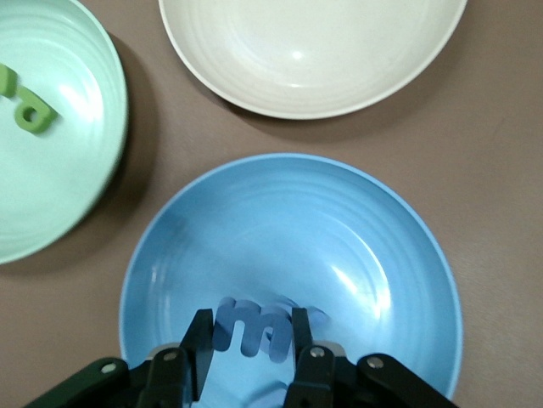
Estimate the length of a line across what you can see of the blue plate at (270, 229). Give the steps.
Actual size ≈ 18.6 cm
Opposite edges: (135, 252), (453, 283)
Size in the image = √((453 - 135)² + (283 - 252)²) = 320 px
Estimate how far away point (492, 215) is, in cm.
20.8
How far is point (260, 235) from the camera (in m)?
0.217
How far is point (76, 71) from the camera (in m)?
0.241
